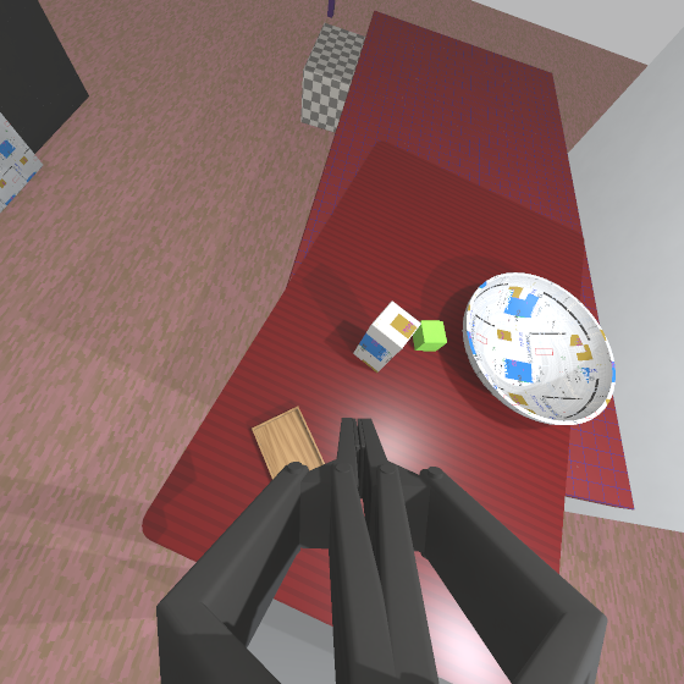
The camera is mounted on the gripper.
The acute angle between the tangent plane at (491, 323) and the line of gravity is 64 deg.
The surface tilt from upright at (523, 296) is 45 deg.
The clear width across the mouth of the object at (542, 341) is 19.9 cm.
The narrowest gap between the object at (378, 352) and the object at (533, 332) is 7.7 cm.
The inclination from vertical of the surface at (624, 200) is 0 deg.
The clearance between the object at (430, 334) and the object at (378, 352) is 3.2 cm.
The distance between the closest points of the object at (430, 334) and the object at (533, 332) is 2.0 cm.
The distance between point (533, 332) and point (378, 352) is 26.8 cm.
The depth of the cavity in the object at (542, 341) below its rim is 5.3 cm.
